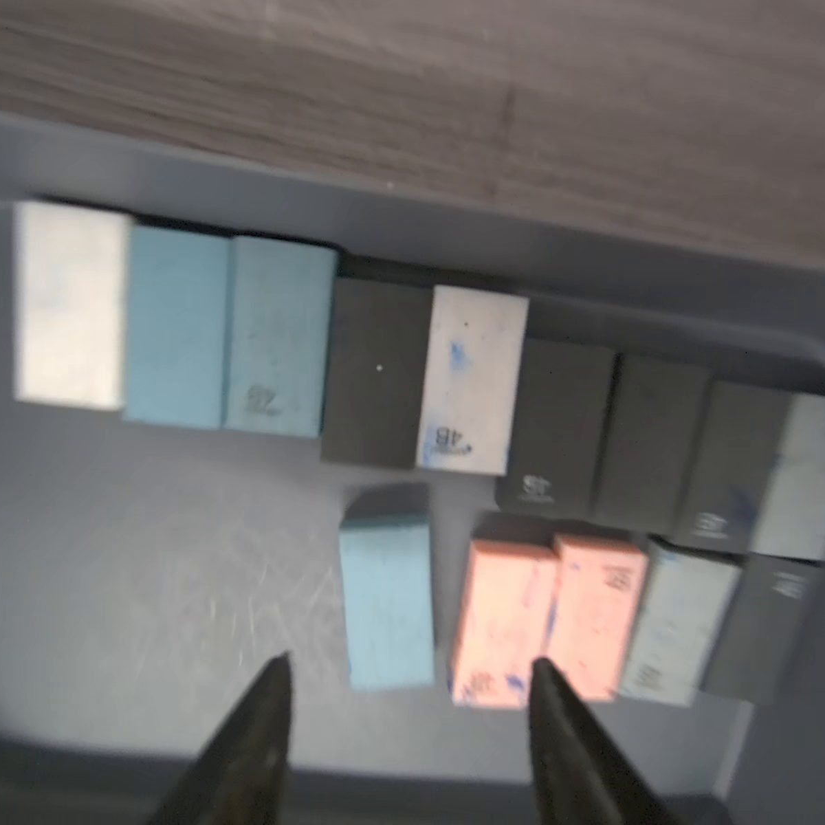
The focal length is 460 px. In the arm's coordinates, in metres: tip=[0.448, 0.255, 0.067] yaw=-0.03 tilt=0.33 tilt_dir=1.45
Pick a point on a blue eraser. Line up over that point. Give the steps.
Blue eraser: at (388, 606)
Spot straight below the gripper: (420, 596)
Gap right in the image ≈ -0.009 m
Gap up in the image ≈ -0.003 m
Image right, in the arm's axes = (cos(yaw), sin(yaw)) = (cos(-0.03), sin(-0.03)) = (1.000, -0.030)
Image up, in the arm's axes = (-sin(yaw), cos(yaw)) = (0.030, 1.000)
Move = gap right × image right + gap up × image up = -0.009 × (1.000, -0.030) + (-0.003) × (0.030, 1.000) = (-0.009, -0.003) m
New position = tip + move = (0.448, 0.255) + (-0.009, -0.003) = (0.439, 0.252) m
Distance to move = √((-0.009)² + (-0.003)²) = 0.009 m
Lined up to begin with (within 0.02 m)? 0.009 < 0.02, so yes
